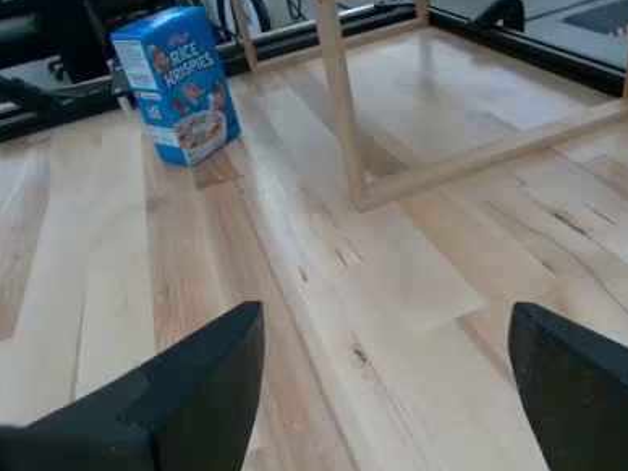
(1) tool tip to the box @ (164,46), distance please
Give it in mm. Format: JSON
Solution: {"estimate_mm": 403}
